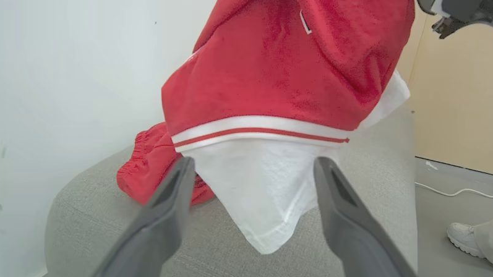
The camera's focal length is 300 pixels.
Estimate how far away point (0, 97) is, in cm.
47.0
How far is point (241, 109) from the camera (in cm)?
22.7
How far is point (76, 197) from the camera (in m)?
0.451
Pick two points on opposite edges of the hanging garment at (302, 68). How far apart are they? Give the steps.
True span: about 17.0 cm
Edge pixels: (206, 23), (393, 111)
Apparent span = sqrt((393 - 206)^2 + (111 - 23)^2) = 207 px
